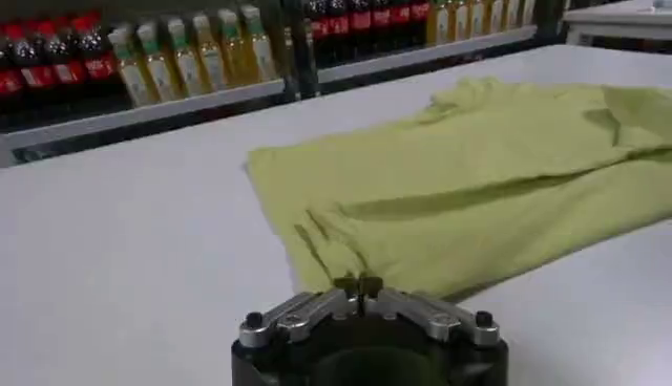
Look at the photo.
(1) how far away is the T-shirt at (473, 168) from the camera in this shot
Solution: Approximately 0.349 metres.
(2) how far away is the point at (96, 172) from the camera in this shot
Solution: Approximately 0.453 metres.
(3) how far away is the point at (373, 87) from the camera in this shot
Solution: Approximately 0.646 metres.
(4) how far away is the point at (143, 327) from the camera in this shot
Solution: Approximately 0.229 metres.
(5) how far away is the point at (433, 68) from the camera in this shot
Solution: Approximately 1.442 metres.
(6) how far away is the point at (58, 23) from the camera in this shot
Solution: Approximately 0.921 metres.
